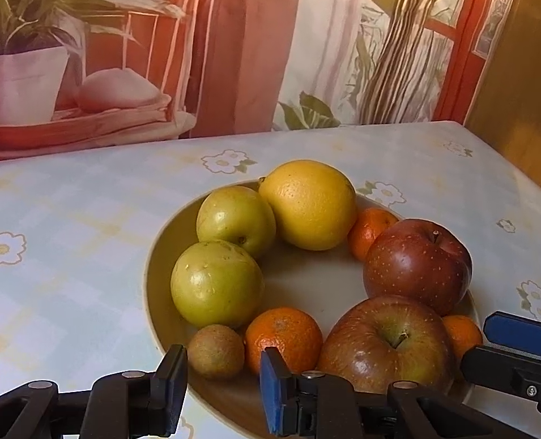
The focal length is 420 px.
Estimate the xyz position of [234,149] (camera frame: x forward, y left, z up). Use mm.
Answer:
(372, 31, 62)

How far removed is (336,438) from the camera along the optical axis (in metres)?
0.072

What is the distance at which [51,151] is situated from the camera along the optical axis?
408 millimetres

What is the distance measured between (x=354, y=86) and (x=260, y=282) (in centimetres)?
43.1

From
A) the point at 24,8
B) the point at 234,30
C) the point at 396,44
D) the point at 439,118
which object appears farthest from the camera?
the point at 439,118

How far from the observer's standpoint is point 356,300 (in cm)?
25.1

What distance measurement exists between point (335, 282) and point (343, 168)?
15.3 cm

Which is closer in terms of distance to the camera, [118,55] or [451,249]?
[451,249]

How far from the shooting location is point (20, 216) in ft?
0.837

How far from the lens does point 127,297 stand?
8.80 inches

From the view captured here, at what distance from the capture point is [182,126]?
1.579 ft

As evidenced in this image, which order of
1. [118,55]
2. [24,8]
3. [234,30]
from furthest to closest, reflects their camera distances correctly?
[234,30] → [118,55] → [24,8]

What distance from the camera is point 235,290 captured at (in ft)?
0.642

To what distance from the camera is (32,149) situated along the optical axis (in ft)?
1.302

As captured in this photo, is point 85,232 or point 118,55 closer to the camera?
point 85,232

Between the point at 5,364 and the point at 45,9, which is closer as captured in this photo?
the point at 5,364

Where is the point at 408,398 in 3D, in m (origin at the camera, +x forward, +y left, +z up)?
(0.089, -0.033, -0.041)

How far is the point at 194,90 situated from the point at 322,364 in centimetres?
36.8

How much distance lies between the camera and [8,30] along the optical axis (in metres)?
0.314

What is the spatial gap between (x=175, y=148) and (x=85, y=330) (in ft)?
0.647

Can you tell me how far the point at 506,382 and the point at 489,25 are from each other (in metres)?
0.622

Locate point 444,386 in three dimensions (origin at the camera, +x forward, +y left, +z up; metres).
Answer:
(0.159, -0.075, -0.068)

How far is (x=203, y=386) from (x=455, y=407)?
0.118 metres
